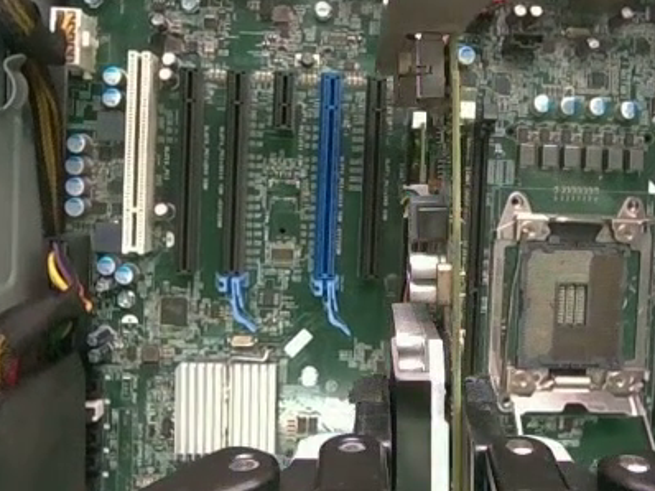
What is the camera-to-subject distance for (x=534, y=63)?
28.7 cm

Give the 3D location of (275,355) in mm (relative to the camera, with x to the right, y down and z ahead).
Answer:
(-23, 49, 299)

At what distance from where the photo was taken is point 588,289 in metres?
0.30

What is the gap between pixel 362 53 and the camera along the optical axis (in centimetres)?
28.8

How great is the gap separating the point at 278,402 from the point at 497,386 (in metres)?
0.10

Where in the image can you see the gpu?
(423, 290)

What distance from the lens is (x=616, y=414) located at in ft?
0.97

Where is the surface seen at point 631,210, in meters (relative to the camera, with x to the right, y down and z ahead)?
(0.143, -0.017, 0.293)

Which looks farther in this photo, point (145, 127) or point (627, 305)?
point (627, 305)

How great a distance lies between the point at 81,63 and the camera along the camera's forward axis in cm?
27.1

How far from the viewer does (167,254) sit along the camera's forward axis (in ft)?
0.97

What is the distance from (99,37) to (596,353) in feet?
0.88

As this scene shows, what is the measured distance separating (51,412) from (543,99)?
0.777 ft

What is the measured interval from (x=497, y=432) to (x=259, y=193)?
0.19 meters

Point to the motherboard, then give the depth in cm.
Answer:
[272, 210], 29.4 cm

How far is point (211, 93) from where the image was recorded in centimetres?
28.9

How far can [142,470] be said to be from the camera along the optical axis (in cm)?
30.4

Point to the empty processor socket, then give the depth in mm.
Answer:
(563,307), 298 mm
